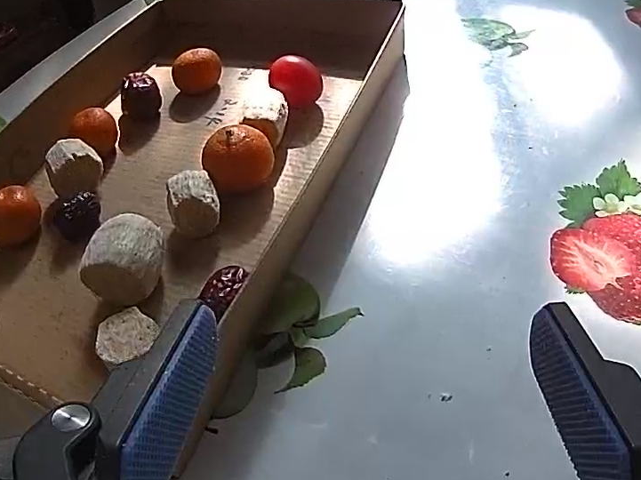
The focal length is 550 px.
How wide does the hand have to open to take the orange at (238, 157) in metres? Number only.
0.032
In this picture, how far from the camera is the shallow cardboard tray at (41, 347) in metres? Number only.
0.203
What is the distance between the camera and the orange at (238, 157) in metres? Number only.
0.249
